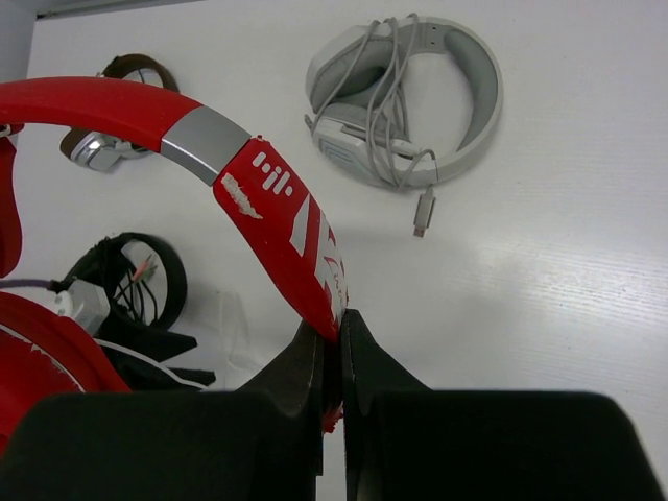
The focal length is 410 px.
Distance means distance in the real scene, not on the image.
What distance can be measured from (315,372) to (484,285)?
391mm

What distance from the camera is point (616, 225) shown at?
1.318ft

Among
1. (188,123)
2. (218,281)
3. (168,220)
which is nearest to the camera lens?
(188,123)

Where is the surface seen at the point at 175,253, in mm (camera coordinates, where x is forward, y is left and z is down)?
(602, 243, -4)

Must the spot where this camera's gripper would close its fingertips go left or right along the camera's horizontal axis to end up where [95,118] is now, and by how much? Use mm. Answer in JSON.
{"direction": "left", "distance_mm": 51}

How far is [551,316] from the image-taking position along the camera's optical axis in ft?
1.372

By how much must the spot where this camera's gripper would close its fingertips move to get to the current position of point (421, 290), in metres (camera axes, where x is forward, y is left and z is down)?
(0.320, -0.094, 0.018)

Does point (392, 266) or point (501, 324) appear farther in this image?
point (392, 266)

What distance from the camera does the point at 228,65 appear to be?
1.931 ft

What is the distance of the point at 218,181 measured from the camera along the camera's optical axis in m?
0.090

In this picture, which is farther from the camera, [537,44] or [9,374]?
[537,44]

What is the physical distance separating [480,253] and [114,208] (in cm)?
56.0

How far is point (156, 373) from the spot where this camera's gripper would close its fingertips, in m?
0.314

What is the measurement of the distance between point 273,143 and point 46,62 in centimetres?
52.6

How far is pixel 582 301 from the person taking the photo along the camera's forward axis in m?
0.409

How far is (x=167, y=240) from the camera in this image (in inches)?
24.02

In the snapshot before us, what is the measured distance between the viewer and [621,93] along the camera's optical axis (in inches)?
15.99

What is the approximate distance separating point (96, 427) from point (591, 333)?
18.22 inches

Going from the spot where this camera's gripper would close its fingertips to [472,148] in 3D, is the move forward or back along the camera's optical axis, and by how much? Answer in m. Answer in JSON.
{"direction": "forward", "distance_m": 0.252}

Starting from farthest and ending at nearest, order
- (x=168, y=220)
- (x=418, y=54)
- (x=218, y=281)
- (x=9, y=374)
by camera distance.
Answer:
1. (x=168, y=220)
2. (x=218, y=281)
3. (x=418, y=54)
4. (x=9, y=374)

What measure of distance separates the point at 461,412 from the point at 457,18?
1.768 feet

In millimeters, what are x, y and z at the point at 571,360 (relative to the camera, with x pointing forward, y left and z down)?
(409, -231, 105)

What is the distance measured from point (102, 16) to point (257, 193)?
814mm

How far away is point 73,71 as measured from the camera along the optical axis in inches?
27.97

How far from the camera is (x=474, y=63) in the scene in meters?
0.427

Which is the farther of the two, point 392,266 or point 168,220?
point 168,220

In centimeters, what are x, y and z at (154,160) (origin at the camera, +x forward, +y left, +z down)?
(62.9, 28.7, -14.7)
